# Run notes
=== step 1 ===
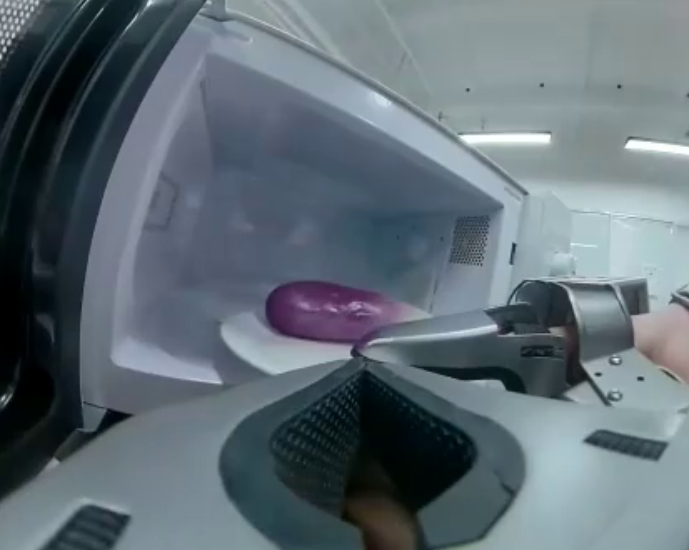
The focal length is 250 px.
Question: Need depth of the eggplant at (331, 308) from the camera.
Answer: roughly 189 mm

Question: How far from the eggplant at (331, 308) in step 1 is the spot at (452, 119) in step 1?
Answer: roughly 4358 mm

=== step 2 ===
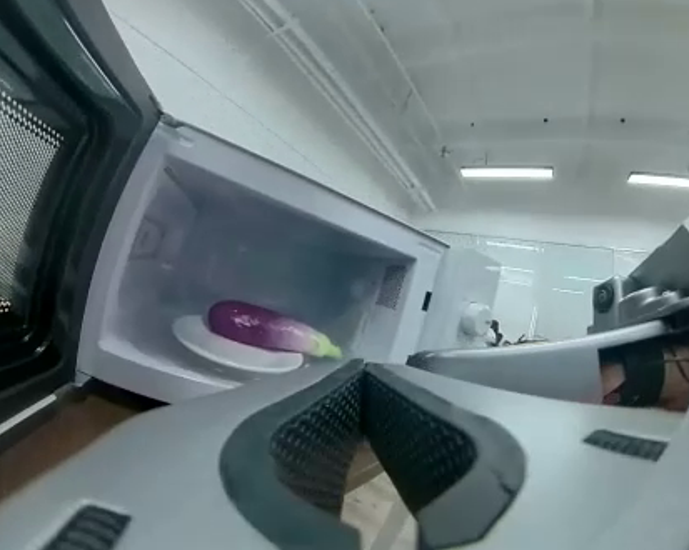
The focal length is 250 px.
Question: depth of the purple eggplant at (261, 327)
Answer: roughly 298 mm

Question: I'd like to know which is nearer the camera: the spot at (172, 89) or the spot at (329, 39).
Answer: the spot at (172, 89)

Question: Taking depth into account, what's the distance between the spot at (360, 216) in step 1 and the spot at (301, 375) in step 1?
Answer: roughly 355 mm

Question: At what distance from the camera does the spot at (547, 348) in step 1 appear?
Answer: roughly 103 mm

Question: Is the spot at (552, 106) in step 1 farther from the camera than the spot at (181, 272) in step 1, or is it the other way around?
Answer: the spot at (552, 106) in step 1

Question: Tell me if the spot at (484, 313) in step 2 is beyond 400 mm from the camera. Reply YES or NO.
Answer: NO

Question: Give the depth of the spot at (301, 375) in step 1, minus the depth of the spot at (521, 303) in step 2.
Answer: -3186 mm

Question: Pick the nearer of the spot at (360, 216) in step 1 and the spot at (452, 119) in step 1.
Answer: the spot at (360, 216) in step 1

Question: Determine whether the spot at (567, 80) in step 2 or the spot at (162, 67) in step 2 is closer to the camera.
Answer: the spot at (162, 67) in step 2

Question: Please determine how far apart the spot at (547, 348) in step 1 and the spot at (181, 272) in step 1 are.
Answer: roughly 374 mm

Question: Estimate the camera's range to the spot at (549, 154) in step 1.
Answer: roughly 3010 mm

